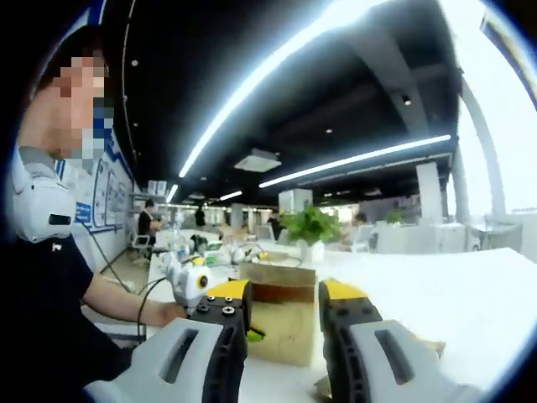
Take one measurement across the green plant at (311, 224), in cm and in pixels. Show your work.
True size: about 25.8 cm
Edges: (288, 235), (331, 216)
Size in pixels = sqrt((331 - 288)^2 + (235 - 216)^2) = 47 px
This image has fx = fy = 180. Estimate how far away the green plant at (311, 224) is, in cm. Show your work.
Depth = focal length * true size / size in pixels = 180 * 25.8 / 47 = 98.8 cm
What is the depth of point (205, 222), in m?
5.42
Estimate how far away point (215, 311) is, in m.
0.07
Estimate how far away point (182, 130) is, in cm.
298.6
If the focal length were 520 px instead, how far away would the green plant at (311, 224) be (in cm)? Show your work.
Depth = focal length * true size / size in pixels = 520 * 25.8 / 47 = 285.4 cm
